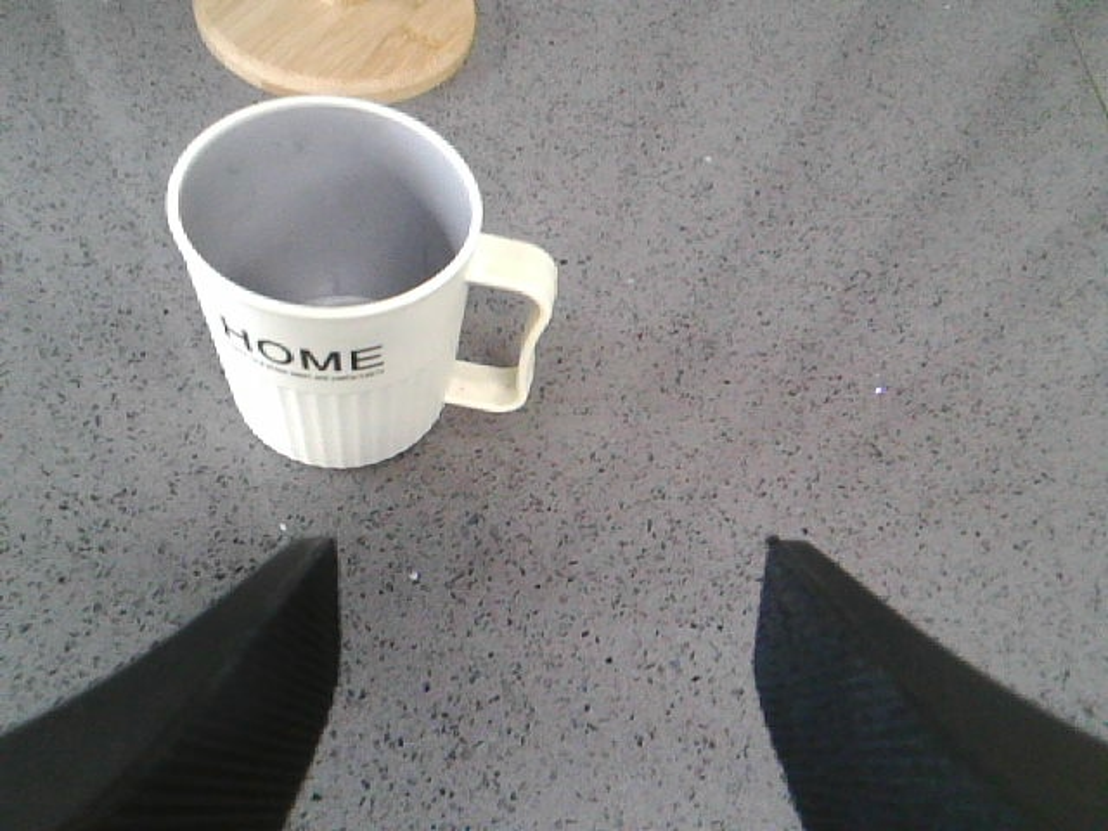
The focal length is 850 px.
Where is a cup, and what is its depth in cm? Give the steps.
Location: (324, 215)
Edge pixels: (303, 97), (430, 426)
Apparent size = sqrt((430 - 303)^2 + (426 - 97)^2) = 353 px
Physical size ≈ 11.3 cm
Distance = focal length * physical size / apparent size = 850 * 11.3 / 353 = 27.2 cm
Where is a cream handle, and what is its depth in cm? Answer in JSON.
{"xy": [506, 264], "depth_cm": 24.9}
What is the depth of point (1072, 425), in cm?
35.9
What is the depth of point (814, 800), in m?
0.098
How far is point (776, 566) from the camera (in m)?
0.109
